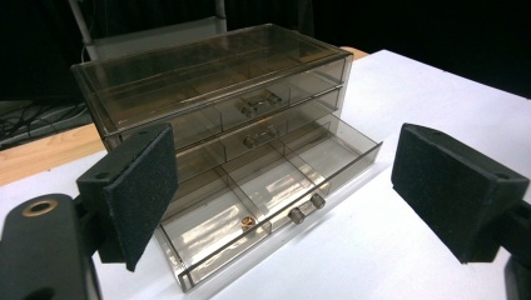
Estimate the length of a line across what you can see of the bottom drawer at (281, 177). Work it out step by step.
Physical span ≈ 22.7 cm
Edges: (163, 249), (357, 132)
Apparent span = √((357 - 163)² + (249 - 132)²) = 227 px
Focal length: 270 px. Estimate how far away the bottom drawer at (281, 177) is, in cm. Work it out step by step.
Distance = focal length · physical span / apparent span = 270 · 22.7 / 227 = 27.0 cm
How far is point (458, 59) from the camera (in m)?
0.736
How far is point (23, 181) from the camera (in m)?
0.278
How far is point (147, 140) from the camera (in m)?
0.084
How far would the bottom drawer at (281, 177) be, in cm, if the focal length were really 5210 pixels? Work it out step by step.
Distance = focal length · physical span / apparent span = 5210 · 22.7 / 227 = 521.0 cm
